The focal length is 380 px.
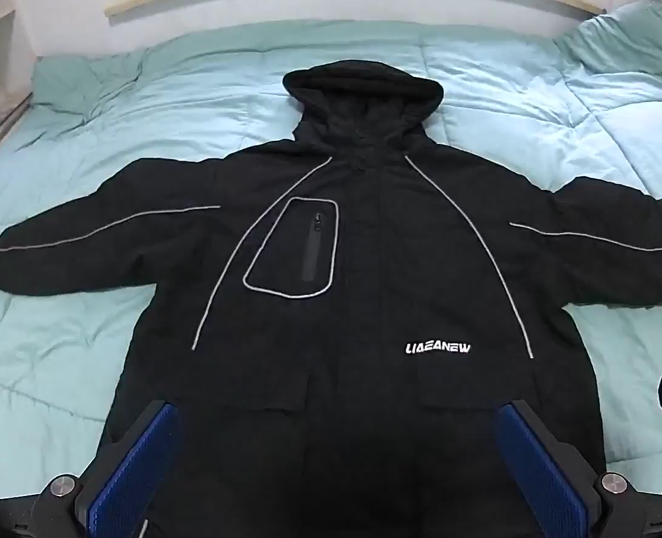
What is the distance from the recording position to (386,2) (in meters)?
0.771

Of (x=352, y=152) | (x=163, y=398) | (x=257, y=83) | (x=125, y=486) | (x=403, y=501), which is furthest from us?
(x=257, y=83)

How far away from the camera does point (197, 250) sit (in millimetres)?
459

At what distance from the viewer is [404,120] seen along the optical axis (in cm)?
59.5

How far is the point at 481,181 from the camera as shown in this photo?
53.2cm

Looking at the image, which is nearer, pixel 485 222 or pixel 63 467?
pixel 63 467

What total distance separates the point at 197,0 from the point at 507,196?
0.877 meters

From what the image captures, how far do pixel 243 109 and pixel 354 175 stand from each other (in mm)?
298

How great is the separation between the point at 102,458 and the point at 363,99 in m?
0.677

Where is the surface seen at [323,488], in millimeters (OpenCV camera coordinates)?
(-9, 197, 298)

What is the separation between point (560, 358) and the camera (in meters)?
0.360

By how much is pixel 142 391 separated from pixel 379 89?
0.603 metres

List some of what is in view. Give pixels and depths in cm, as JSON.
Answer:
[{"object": "hood", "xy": [362, 102], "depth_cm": 63.6}, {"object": "black hooded jacket", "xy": [349, 340], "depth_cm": 39.4}, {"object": "pale green quilt", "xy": [44, 365], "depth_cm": 38.9}]

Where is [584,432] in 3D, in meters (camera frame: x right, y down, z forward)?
(0.270, 0.171, 0.308)

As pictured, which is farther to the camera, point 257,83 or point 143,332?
point 257,83

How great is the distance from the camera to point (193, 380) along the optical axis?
14.39 inches

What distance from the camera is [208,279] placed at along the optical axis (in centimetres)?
44.3

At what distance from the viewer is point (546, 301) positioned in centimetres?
40.2
